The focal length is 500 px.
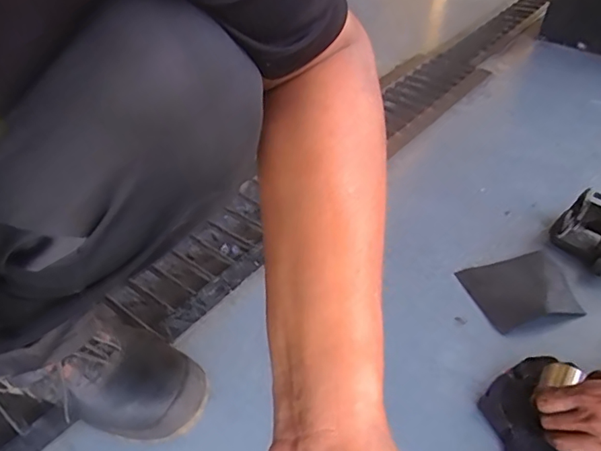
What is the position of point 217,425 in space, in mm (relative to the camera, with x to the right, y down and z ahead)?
(-95, 226, 557)

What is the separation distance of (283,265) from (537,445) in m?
0.419

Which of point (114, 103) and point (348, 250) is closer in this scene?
point (114, 103)

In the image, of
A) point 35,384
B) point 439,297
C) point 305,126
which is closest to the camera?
point 305,126

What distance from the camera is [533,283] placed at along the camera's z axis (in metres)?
0.700

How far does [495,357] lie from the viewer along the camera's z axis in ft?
2.044

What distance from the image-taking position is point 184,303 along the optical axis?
66.2cm

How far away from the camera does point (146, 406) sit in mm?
506

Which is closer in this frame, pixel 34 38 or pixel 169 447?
pixel 34 38

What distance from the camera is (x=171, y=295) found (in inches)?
26.70

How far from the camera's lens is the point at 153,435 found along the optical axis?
499 mm

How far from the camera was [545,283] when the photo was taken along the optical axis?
0.701m

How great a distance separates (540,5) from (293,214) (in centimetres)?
133.3

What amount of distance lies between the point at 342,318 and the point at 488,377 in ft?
1.409

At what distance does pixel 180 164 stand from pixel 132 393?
0.356 meters

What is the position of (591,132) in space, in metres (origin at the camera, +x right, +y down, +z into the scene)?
(0.698, -0.225, 1.252)

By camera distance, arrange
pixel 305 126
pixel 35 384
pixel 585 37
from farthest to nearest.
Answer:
pixel 585 37 → pixel 35 384 → pixel 305 126

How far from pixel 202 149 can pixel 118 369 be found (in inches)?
14.25

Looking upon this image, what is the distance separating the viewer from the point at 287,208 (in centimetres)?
28.0

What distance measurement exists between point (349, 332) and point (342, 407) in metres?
0.035

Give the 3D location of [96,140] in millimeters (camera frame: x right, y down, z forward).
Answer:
(-96, -40, 226)

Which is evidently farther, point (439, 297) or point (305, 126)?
point (439, 297)

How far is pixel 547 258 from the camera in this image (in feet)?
2.498
